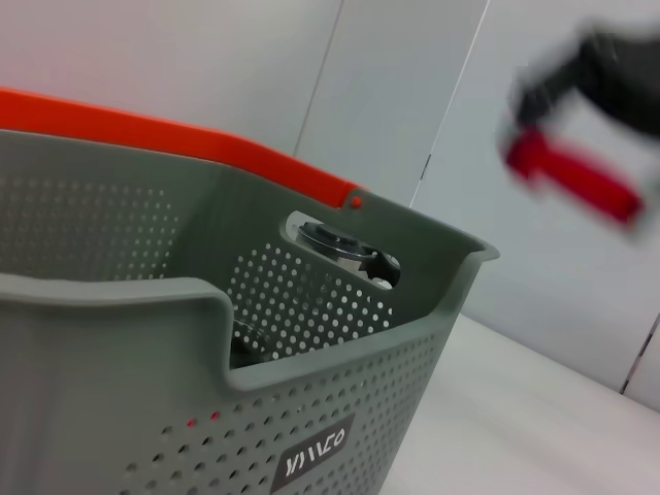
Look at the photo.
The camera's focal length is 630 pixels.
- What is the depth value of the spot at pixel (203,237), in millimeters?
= 517
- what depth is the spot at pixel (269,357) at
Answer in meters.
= 0.483
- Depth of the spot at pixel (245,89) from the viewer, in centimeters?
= 56.5
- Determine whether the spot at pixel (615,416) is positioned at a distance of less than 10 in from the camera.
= No.
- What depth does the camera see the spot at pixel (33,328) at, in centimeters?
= 14.3
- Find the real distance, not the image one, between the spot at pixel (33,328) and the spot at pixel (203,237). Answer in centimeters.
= 37.6
